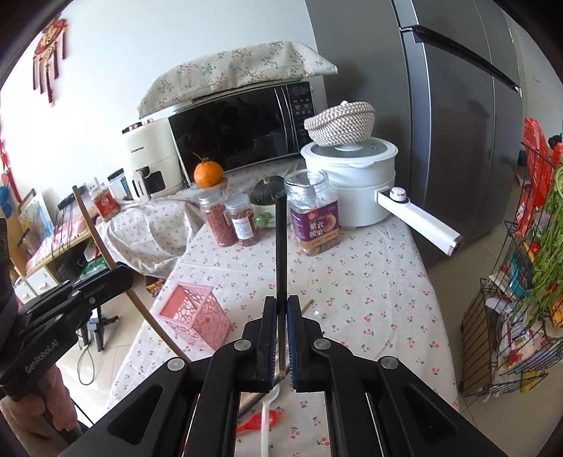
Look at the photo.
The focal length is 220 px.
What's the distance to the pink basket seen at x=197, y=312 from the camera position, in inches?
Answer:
10.9
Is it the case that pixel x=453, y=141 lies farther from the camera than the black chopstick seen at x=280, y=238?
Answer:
Yes
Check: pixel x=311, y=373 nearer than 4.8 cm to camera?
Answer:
No
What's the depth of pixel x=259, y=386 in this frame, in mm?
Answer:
65
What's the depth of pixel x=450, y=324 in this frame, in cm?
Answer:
52.1
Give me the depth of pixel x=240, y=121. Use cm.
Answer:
56.6
